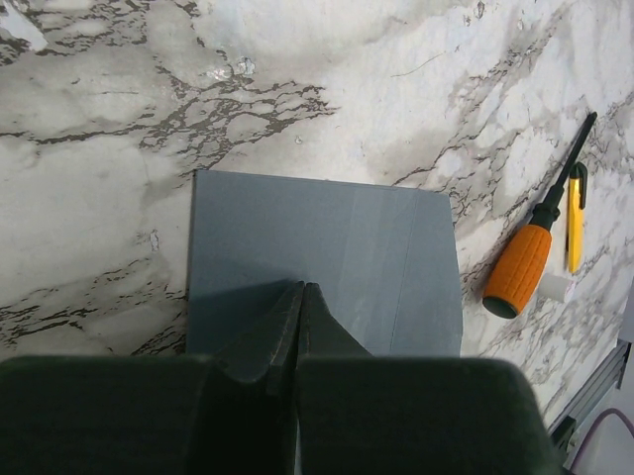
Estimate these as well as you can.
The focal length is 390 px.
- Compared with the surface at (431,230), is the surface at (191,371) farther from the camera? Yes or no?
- No.
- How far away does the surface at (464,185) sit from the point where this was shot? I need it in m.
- Approximately 0.213 m.
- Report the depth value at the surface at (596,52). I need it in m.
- Approximately 0.284 m.
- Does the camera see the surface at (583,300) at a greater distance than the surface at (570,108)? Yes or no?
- Yes.
